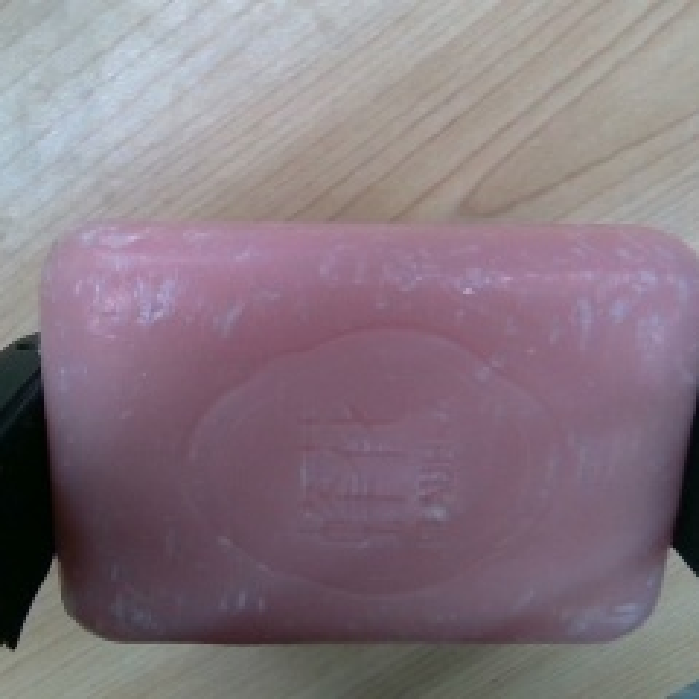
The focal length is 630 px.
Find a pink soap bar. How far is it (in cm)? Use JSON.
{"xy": [368, 409], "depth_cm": 6.6}
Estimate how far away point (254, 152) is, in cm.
12.0
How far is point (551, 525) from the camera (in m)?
0.070
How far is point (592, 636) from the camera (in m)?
0.074
